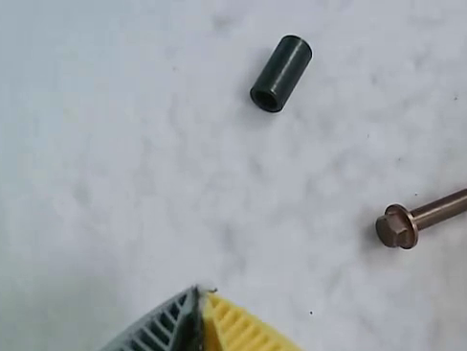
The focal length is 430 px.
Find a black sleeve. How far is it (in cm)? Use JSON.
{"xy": [279, 73], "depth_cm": 18.9}
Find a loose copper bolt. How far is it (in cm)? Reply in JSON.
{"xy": [450, 207], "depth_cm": 17.5}
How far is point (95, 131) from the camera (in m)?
0.19
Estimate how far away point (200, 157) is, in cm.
19.2
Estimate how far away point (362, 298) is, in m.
0.18
